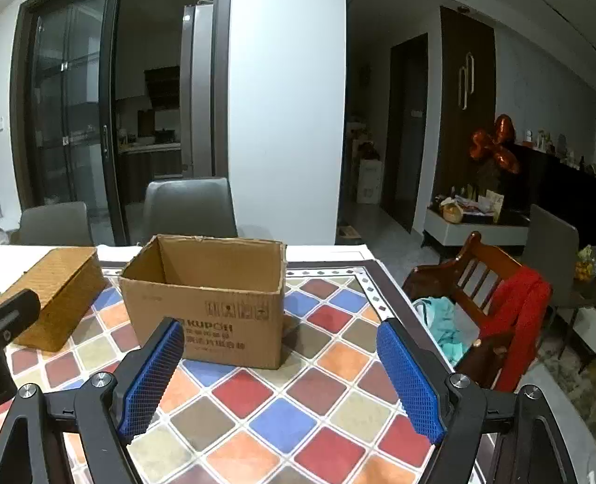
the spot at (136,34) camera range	253.7 centimetres.
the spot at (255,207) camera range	154.5 centimetres.
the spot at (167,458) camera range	25.0 centimetres.
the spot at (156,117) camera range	325.8 centimetres.
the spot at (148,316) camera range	37.0 centimetres.
